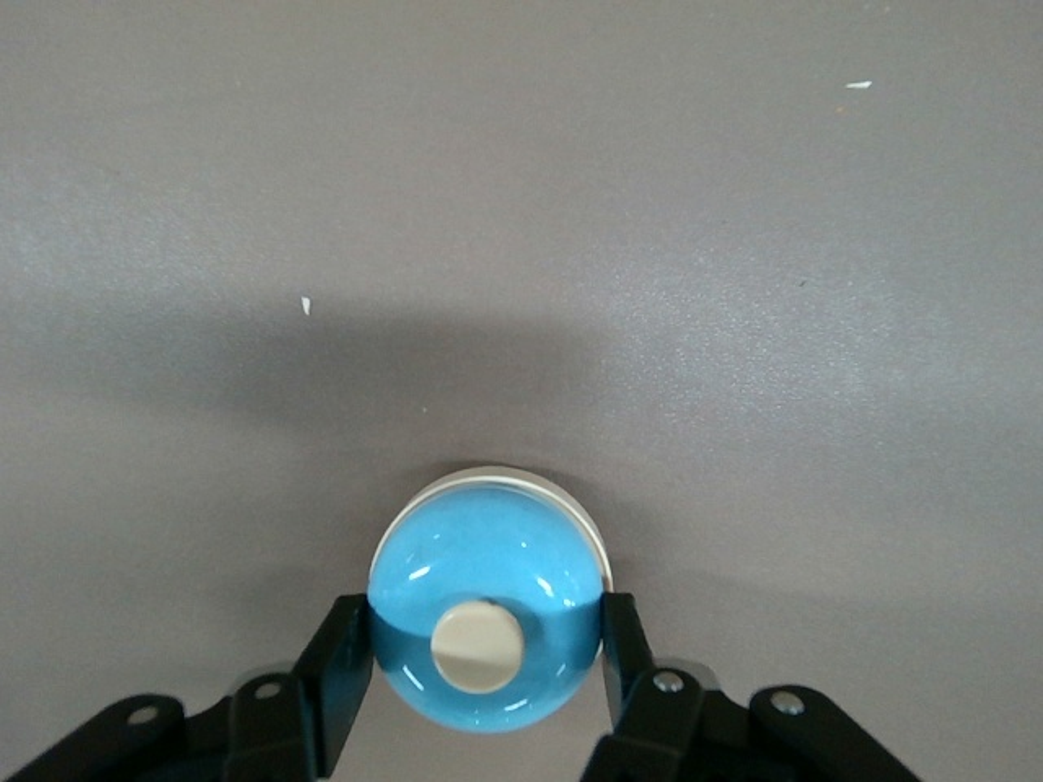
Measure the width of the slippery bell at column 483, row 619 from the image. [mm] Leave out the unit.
53
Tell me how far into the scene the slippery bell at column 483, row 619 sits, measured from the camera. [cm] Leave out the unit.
13.2
